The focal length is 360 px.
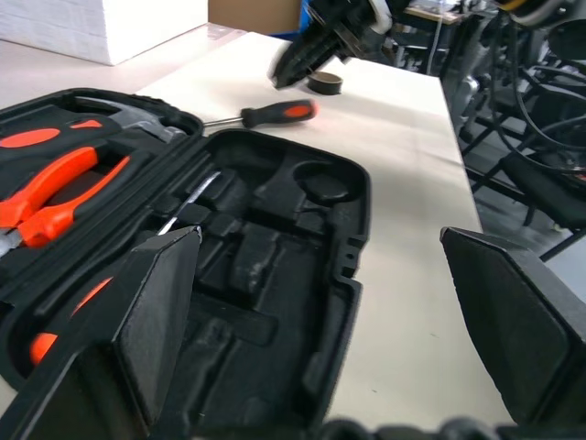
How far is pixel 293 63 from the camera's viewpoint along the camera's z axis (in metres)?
0.34

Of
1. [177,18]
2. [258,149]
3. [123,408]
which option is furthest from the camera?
[177,18]

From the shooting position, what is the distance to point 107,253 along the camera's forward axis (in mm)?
186

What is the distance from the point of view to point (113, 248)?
0.19 meters

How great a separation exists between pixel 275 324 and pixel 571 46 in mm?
323

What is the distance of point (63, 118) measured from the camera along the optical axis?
0.29 metres

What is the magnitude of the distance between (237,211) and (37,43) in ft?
1.37

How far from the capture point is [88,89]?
32.5 cm

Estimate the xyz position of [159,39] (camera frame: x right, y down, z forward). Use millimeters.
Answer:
(-210, -285, 561)

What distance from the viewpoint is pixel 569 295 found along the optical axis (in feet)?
0.21

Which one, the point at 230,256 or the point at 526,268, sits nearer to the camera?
the point at 526,268

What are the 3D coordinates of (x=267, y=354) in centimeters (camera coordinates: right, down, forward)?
(-1.2, 6.4, 17.3)

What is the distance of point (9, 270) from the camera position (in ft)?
0.53

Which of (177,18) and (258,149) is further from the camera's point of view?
(177,18)

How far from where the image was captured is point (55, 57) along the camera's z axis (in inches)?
17.72

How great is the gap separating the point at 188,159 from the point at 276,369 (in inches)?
6.49

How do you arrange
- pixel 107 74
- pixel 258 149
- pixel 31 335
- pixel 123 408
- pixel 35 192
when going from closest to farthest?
pixel 123 408, pixel 31 335, pixel 35 192, pixel 258 149, pixel 107 74

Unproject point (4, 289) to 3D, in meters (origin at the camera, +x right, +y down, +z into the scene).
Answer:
(-0.125, 0.029, 0.154)

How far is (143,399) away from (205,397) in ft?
0.32

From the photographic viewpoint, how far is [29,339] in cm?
15.0

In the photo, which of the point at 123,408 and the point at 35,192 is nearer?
the point at 123,408

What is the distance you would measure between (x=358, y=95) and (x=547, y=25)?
0.806 feet

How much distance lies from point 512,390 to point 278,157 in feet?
0.84
